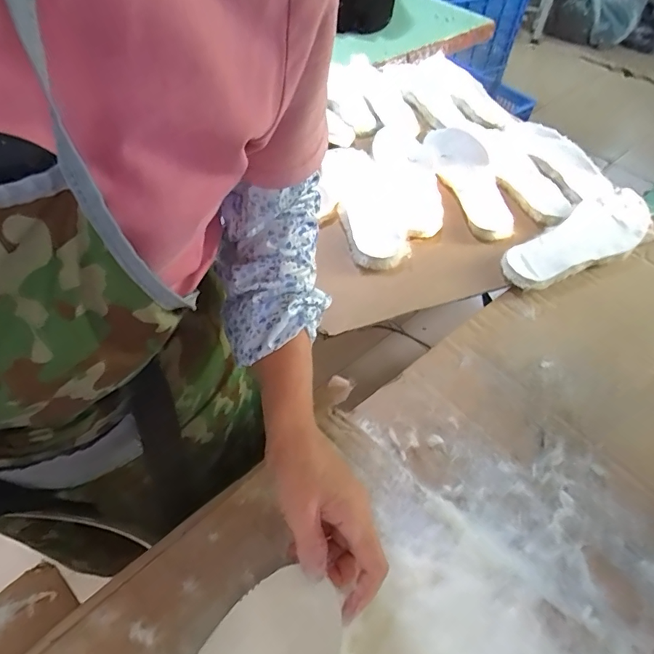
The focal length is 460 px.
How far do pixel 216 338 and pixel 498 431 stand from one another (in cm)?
29.5

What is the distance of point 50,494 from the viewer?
0.427 metres

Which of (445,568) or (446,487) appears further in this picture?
(446,487)

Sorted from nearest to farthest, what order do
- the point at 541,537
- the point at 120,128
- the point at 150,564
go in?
the point at 120,128
the point at 150,564
the point at 541,537

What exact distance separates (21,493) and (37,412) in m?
0.202

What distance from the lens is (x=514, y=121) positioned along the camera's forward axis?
2.595 ft

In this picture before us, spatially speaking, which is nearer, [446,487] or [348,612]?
[348,612]

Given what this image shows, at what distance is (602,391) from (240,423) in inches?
16.32

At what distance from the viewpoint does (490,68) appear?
1900mm

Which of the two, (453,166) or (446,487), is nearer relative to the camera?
(446,487)

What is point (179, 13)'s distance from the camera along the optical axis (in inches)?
6.74

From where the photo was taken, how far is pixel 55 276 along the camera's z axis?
195mm

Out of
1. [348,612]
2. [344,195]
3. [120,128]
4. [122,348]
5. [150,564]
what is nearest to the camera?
[120,128]

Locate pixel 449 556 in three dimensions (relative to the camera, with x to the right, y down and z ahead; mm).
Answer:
(95, 179, 354)

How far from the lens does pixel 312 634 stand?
295 millimetres

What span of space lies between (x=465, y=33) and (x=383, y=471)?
1.149 m

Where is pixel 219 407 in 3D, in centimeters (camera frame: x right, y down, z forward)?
(-11.2, 8.4, 47.6)

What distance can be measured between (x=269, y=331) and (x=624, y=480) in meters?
0.367

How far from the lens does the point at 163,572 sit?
343mm

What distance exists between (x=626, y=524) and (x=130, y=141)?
48.2 centimetres

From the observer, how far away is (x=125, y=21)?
164 mm

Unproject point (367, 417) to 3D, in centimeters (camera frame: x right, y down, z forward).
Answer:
(4.0, 9.1, 45.6)

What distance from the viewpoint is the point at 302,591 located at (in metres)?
0.310
